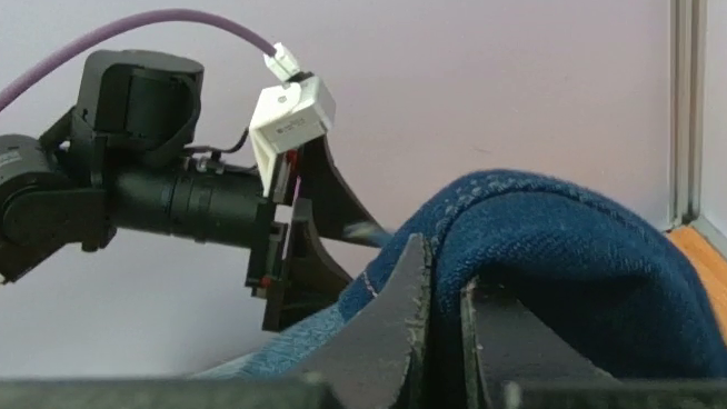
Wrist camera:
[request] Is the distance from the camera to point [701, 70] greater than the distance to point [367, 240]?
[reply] yes
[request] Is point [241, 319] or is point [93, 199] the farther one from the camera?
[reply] point [241, 319]
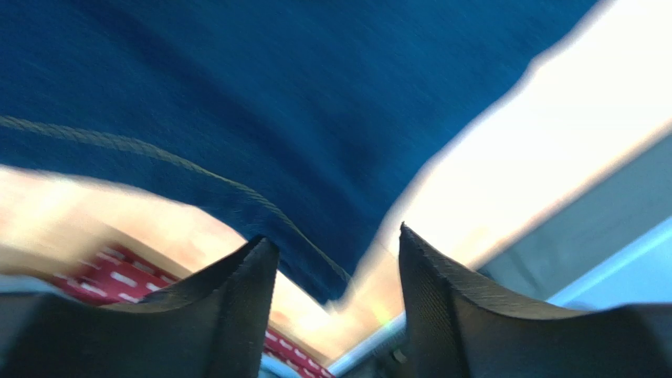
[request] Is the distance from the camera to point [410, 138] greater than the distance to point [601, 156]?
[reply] no
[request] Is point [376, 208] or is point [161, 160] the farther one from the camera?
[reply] point [376, 208]
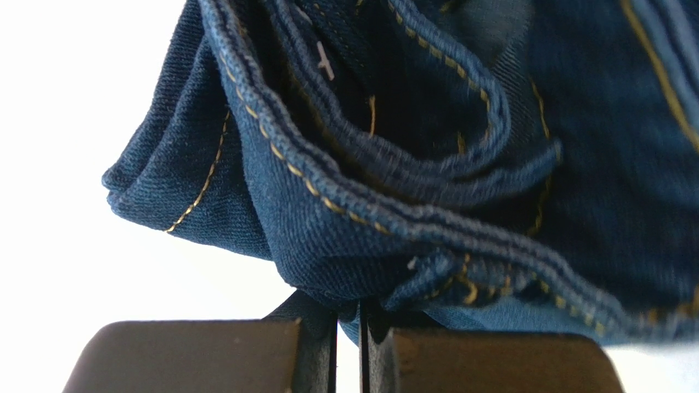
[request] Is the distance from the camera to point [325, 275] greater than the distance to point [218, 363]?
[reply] yes
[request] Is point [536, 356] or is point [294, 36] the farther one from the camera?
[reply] point [294, 36]
